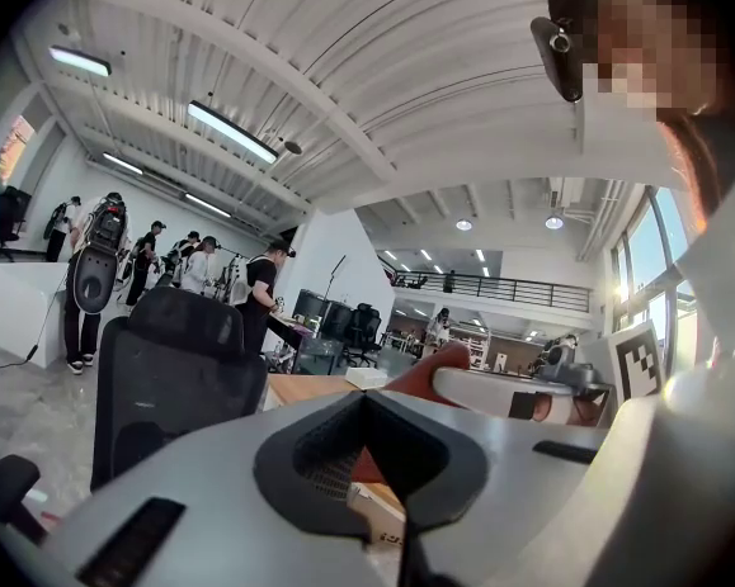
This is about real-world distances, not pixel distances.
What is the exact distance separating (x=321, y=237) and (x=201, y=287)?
209.8cm

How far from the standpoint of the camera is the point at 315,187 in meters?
2.94

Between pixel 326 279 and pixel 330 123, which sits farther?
pixel 326 279

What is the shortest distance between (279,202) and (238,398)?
4.20 meters

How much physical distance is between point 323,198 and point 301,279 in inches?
58.22

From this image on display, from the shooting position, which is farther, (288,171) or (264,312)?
(288,171)

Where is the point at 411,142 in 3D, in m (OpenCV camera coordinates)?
(0.470, -1.584, 1.697)

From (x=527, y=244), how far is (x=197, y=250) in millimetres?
8583

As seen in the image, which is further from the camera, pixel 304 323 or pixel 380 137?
pixel 304 323

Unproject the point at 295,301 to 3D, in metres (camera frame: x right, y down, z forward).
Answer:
(-1.228, 0.127, 3.133)

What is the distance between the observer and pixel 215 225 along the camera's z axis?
166.22 inches

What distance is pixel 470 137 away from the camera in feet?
4.59

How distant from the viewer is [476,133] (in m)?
1.33

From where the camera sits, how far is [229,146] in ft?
7.04

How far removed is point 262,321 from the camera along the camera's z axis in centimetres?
164.7

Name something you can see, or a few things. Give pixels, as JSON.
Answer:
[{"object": "cloth", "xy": [432, 361]}]

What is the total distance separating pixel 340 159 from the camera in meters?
2.19

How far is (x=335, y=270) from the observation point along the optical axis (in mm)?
3358
